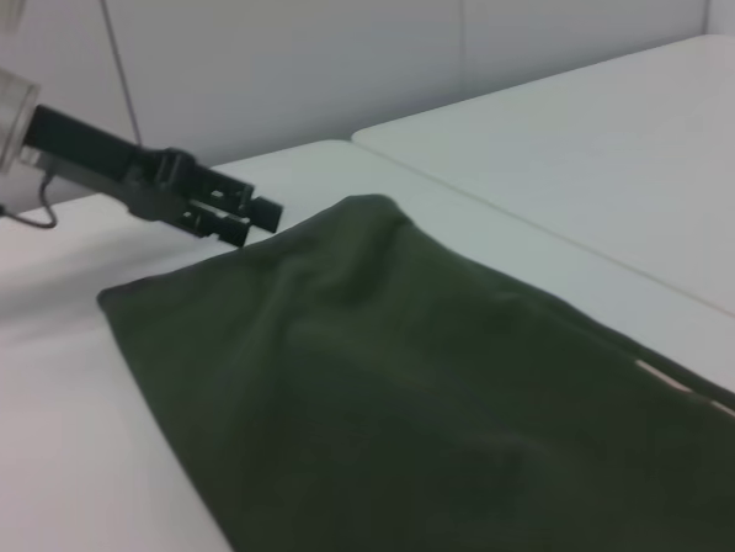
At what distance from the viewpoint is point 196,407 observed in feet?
1.276

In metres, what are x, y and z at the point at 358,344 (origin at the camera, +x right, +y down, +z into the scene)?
(-0.005, 0.039, 0.419)

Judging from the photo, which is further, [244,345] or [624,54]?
[624,54]

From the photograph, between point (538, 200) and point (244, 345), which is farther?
point (538, 200)

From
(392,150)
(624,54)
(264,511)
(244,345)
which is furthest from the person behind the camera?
(624,54)

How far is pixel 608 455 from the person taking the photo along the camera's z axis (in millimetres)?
330

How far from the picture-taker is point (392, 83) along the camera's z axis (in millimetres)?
841

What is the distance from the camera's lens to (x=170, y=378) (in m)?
0.417

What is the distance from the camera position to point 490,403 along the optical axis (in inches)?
14.48

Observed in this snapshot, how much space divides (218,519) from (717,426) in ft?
0.740

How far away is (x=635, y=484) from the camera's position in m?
0.313

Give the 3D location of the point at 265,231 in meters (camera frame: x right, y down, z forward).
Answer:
(-0.076, -0.034, 0.559)

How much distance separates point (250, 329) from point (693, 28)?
0.847m

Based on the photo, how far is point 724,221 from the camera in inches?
20.90

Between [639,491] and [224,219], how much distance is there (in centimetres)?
33.9

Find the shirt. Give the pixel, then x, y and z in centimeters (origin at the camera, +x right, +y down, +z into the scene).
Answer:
(443, 393), at (3.9, 6.0, 37.8)

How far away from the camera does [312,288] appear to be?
0.485 m

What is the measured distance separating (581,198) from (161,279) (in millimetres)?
327
